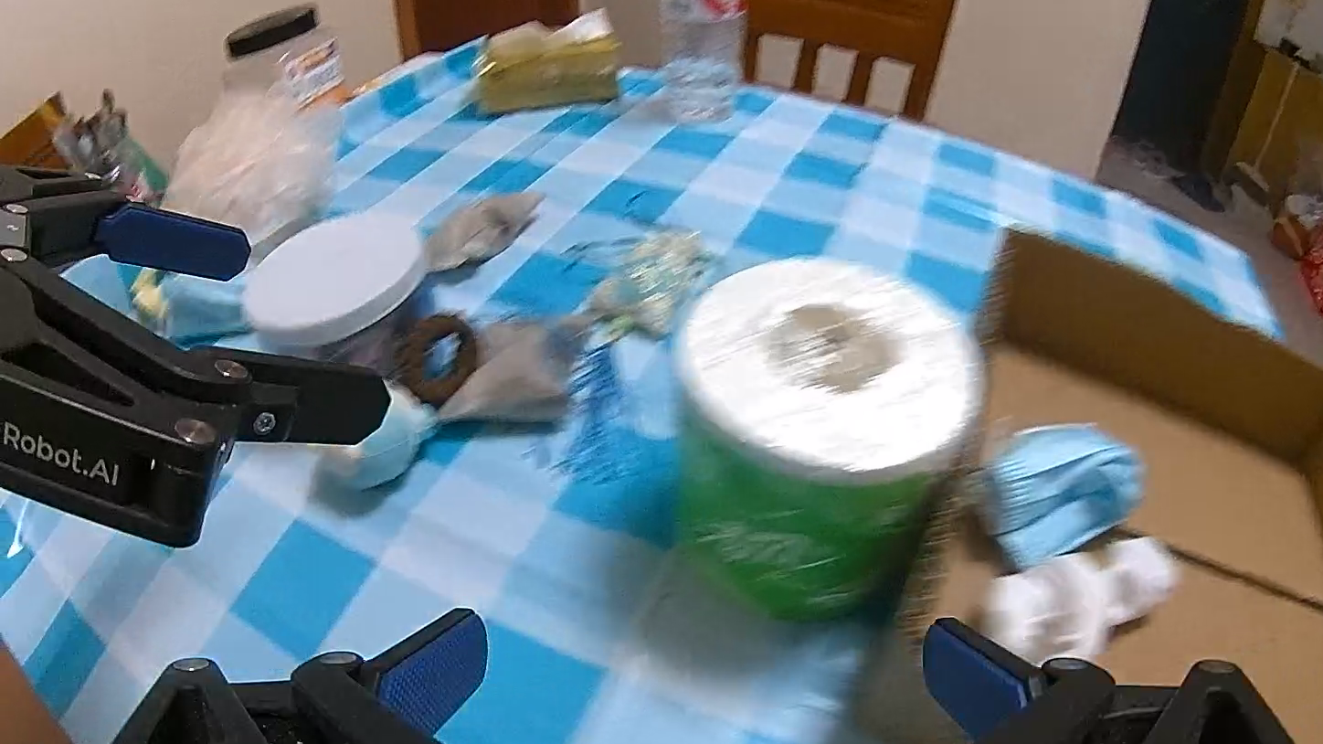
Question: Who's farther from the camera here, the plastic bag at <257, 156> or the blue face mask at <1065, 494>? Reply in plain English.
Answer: Checking the plastic bag at <257, 156> against the blue face mask at <1065, 494>, the farther from the camera turns out to be the plastic bag.

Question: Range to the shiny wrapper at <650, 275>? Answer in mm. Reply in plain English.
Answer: The shiny wrapper at <650, 275> appears at a camera distance of 357 millimeters.

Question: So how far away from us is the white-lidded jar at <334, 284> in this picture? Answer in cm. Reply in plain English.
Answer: The white-lidded jar at <334, 284> lies at roughly 27.2 centimeters from the camera.

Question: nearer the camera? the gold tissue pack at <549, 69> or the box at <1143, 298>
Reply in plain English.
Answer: When the gold tissue pack at <549, 69> and the box at <1143, 298> are compared by distance to the camera, the closer is the box.

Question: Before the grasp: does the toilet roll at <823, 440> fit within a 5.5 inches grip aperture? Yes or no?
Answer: Yes

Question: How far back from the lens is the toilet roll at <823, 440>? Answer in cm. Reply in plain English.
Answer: Looking through the camera, the toilet roll at <823, 440> is about 18.7 centimeters away.

